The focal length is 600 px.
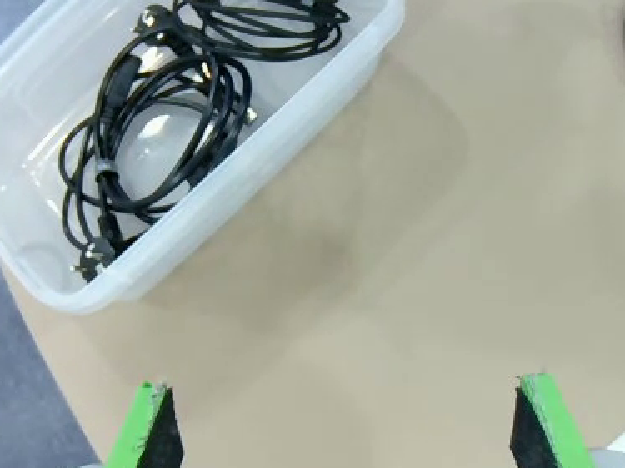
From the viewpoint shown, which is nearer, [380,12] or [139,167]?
[380,12]

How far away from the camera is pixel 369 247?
0.46 meters

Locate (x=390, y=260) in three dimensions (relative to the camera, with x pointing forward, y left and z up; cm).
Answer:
(45.9, -6.0, -2.0)

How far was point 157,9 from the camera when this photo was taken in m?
0.47

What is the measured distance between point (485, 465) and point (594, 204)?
8.86 inches

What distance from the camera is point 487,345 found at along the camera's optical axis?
438 millimetres

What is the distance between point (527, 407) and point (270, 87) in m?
0.41

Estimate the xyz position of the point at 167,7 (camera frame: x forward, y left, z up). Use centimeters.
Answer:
(49.8, 12.9, 19.9)

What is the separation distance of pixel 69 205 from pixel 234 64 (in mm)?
180

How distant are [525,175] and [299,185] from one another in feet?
0.60

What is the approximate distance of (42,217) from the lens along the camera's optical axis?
0.48 m

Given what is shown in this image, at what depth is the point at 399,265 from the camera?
0.46m

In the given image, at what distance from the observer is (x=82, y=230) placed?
44.9 centimetres

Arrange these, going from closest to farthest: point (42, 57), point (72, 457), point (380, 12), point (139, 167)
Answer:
point (380, 12) < point (42, 57) < point (139, 167) < point (72, 457)

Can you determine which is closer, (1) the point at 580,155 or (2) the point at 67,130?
(1) the point at 580,155

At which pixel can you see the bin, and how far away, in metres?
(0, 110), 0.435 metres

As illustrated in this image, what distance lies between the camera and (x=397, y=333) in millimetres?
447

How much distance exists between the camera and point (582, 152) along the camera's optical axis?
463mm
